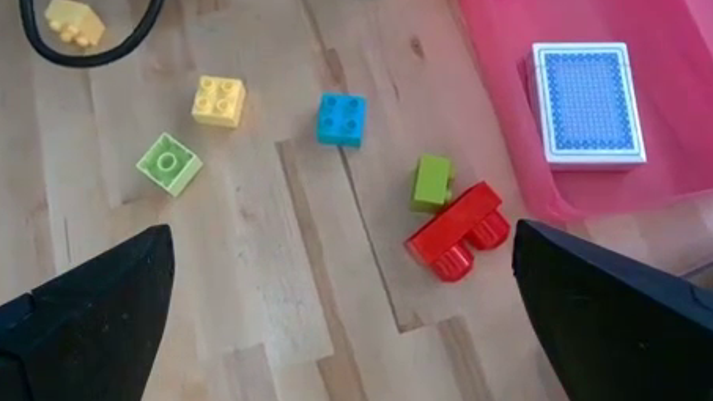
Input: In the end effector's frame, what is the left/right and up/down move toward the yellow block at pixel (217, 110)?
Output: 7.7 centimeters to the left; 4.0 centimeters down
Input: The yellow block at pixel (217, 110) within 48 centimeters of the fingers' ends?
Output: yes
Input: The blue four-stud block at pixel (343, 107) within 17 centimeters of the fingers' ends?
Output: no
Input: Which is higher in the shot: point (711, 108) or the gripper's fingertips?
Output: point (711, 108)
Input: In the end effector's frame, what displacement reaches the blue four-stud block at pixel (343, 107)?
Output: 1.4 centimeters to the right; 3.6 centimeters down; 26.2 centimeters forward
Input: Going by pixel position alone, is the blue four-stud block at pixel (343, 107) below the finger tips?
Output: no
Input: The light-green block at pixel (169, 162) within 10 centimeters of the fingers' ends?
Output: no
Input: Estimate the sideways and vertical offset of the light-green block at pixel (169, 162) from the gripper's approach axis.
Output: 11.1 centimeters to the left; 7.4 centimeters down
